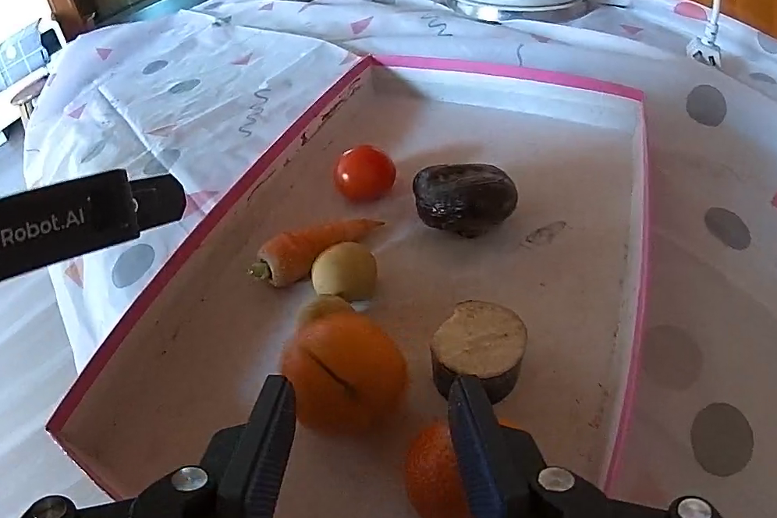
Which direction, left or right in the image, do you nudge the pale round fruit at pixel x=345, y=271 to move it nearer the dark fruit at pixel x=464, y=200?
Right.
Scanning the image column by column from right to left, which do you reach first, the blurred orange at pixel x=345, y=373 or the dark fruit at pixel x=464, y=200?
The dark fruit.
